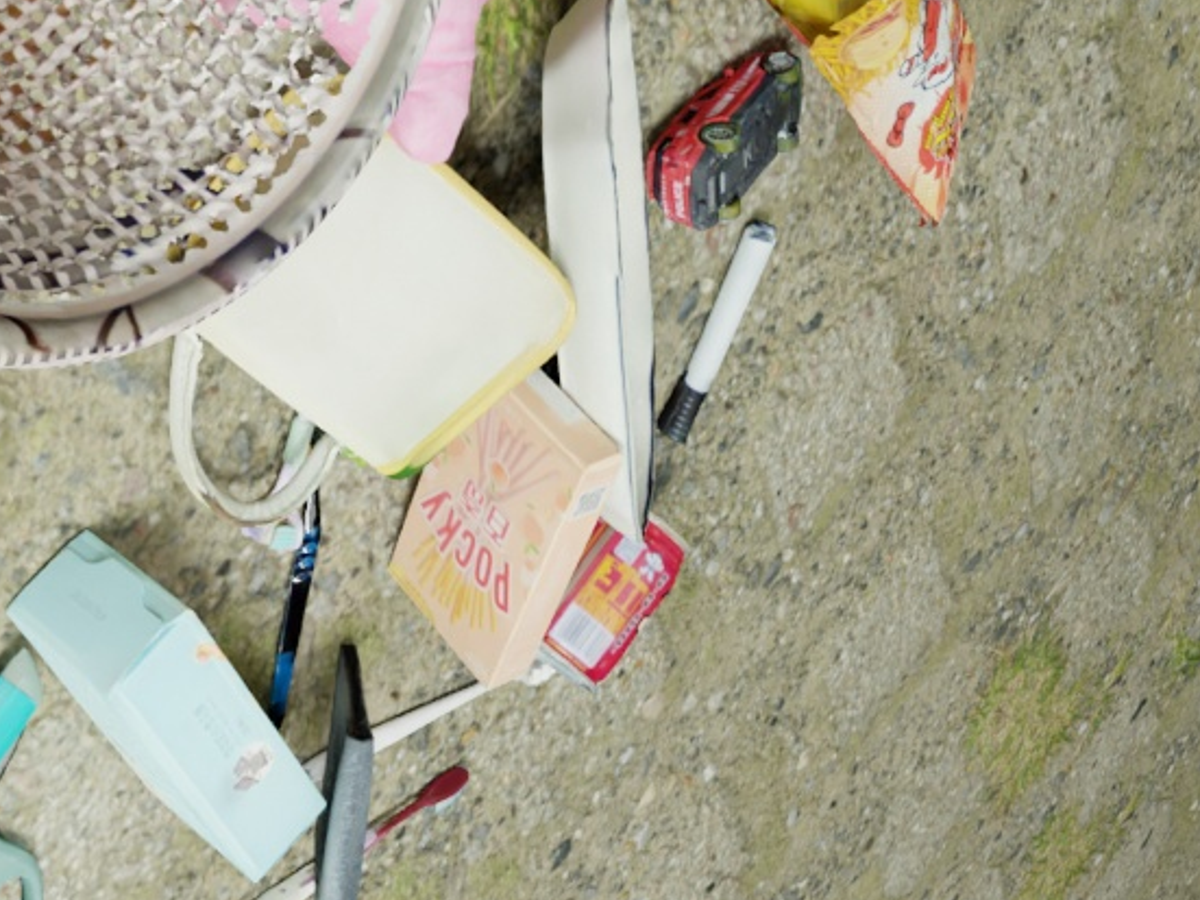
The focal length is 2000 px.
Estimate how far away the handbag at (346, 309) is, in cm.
83.4
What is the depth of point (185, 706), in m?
0.840
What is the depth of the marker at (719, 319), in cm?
109.6
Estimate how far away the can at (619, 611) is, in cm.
106.7
